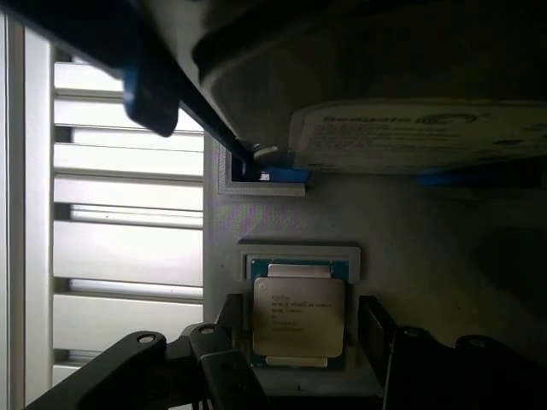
Question: What is the true 3D distance from point x=482, y=260 to point x=140, y=294, in centimetres? Round it.
Answer: 17cm.

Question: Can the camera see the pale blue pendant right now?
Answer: No.

Question: Checking: how far is point x=350, y=318 from my camera right now, in centimetres? Round it.
Answer: 17cm.

Question: What's the range from the camera to the chip, in centimetres? Round it. It may not be in the frame, in which case answer none.
Answer: 15cm.

